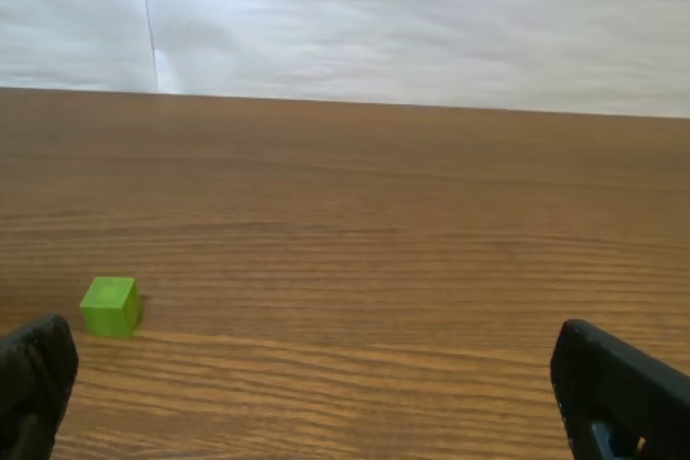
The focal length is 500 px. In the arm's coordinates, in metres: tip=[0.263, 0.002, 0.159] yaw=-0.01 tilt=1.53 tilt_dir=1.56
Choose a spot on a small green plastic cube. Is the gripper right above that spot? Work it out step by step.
Small green plastic cube: at (109, 303)
Where the gripper would land: below the image
Gap right in the image ≈ -0.122 m
Gap up in the image ≈ 0.151 m
Image right, in the arm's axes = (cos(yaw), sin(yaw)) = (cos(-0.01), sin(-0.01)) = (1.000, -0.010)
Image up, in the arm's axes = (-sin(yaw), cos(yaw)) = (0.010, 1.000)
Move = gap right · image right + gap up · image up = -0.122 · (1.000, -0.010) + 0.151 · (0.010, 1.000) = (-0.120, 0.152) m
New position = tip + move = (0.263, 0.002) + (-0.120, 0.152) = (0.143, 0.154) m
Distance to move = √((-0.120)² + 0.152²) = 0.194 m
Lined up (within 0.02 m)? 0.194 ≥ 0.02, so no
